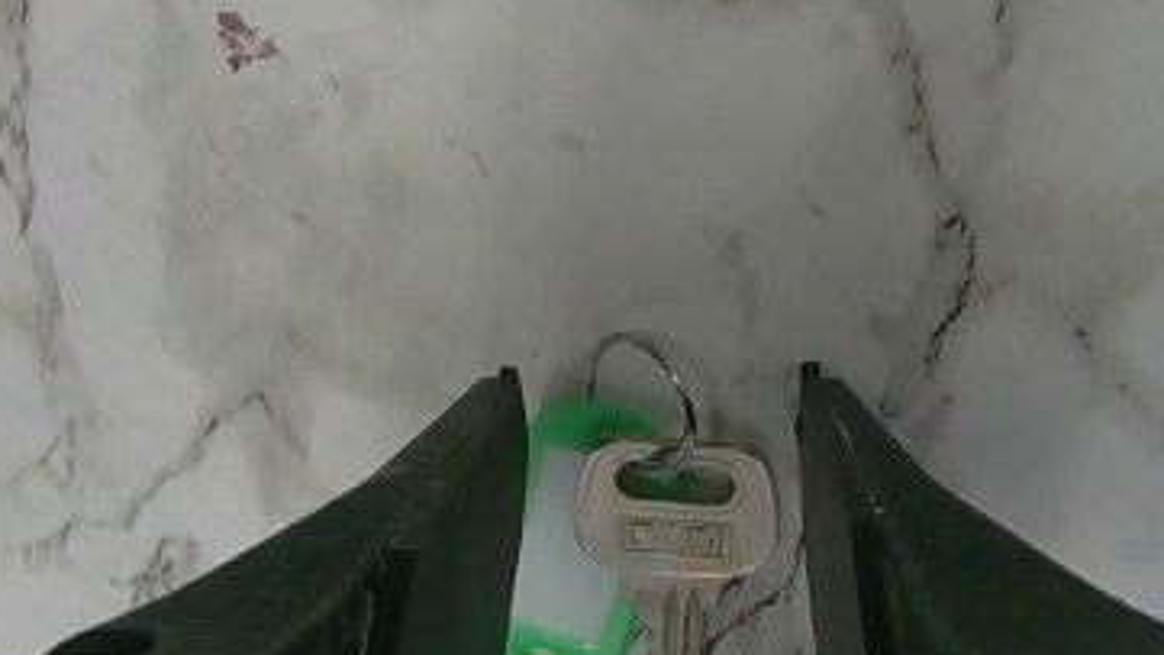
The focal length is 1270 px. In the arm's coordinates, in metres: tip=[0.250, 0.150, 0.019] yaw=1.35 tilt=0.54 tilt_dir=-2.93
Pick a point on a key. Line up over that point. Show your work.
Key: at (678, 553)
Going straight down, the gripper lands at: (675, 375)
Gap right in the picture: about 0.001 m
Gap up in the picture: about -0.025 m
Picture right, in the arm's axes = (cos(yaw), sin(yaw)) = (cos(1.35), sin(1.35)) = (0.219, 0.976)
Picture up, in the arm's axes = (-sin(yaw), cos(yaw)) = (-0.976, 0.219)
Move = gap right * picture right + gap up * picture up = 0.001 * (0.219, 0.976) + (-0.025) * (-0.976, 0.219) = (0.025, -0.004) m
Goal = tip + move = (0.250, 0.150) + (0.025, -0.004) = (0.275, 0.146) m
Distance to move = sqrt(0.025^2 + (-0.004)^2) = 0.025 m
Lined up to begin with (within 0.02 m)? 0.025 >= 0.02, so no
